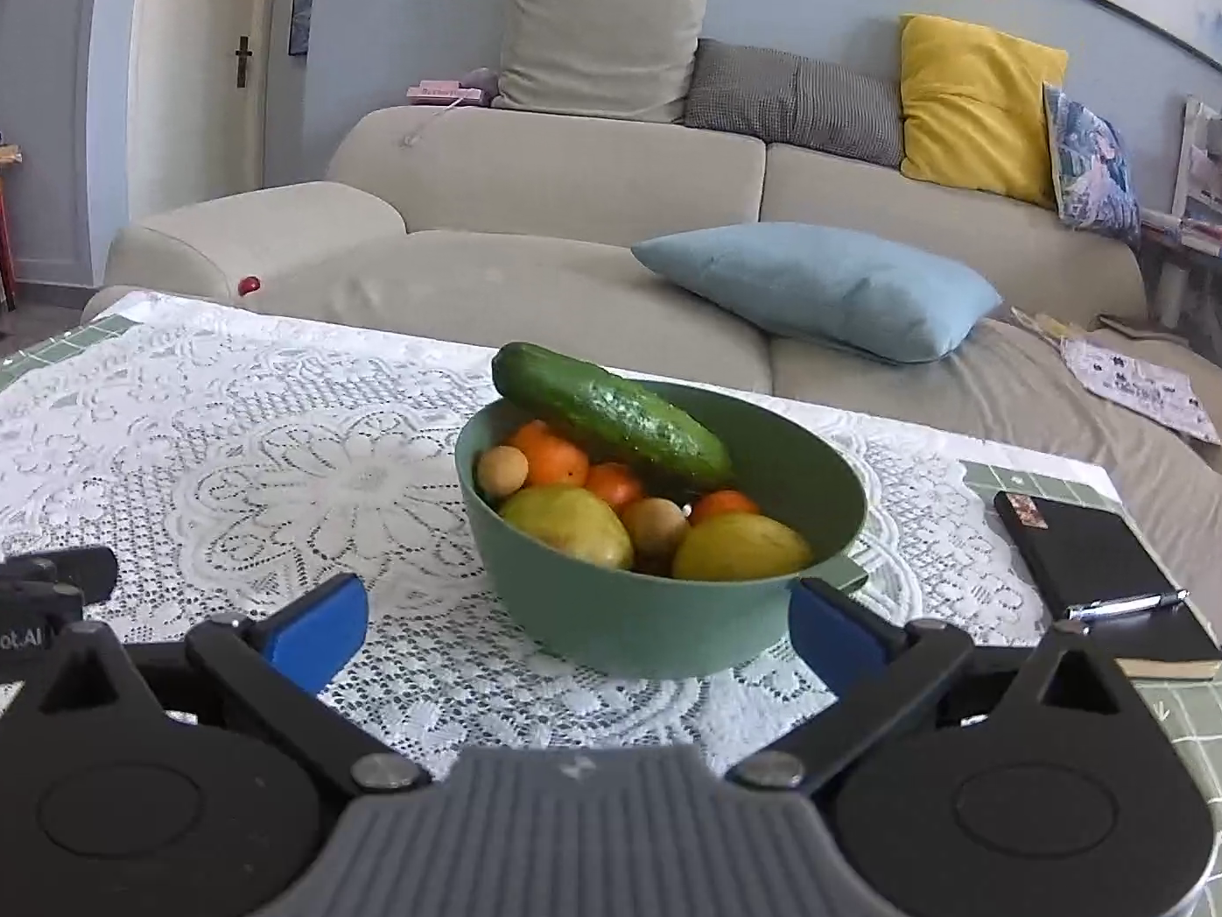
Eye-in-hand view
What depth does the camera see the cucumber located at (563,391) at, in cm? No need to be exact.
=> Maybe 32 cm.
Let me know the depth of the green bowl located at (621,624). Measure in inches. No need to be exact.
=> Maybe 10 in.
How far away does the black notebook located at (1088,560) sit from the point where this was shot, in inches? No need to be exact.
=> 15 in.
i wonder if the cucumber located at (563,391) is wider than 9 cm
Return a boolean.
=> false
